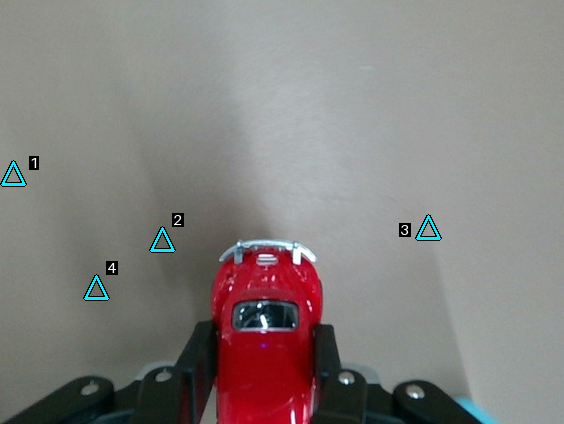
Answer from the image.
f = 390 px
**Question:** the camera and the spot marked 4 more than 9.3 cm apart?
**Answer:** yes

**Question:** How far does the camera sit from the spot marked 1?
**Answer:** 22.0 cm

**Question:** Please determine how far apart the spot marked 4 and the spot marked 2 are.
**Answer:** 4.8 cm

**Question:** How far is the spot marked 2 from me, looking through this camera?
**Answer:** 23.1 cm

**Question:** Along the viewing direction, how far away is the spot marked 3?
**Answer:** 24.5 cm

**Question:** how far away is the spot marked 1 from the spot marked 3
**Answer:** 24.6 cm

